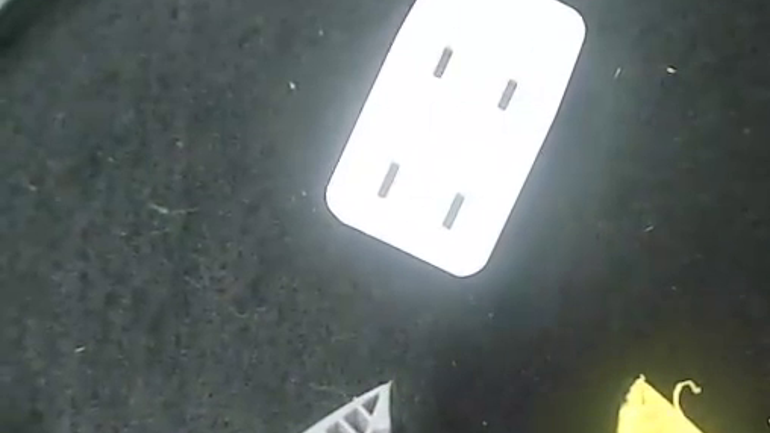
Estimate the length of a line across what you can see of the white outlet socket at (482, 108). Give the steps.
Real size ≈ 2.9 cm
Edge pixels: (384, 63), (545, 138)
Size in pixels = √((545 − 384)² + (138 − 63)²) = 178 px
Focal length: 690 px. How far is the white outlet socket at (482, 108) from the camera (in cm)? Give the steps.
Depth = focal length × real size / size in pixels = 690 × 2.9 / 178 = 11.2 cm
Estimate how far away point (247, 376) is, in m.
0.14
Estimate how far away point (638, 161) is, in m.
0.14
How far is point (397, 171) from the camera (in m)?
0.11
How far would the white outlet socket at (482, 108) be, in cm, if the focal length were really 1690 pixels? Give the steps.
Depth = focal length × real size / size in pixels = 1690 × 2.9 / 178 = 27.5 cm
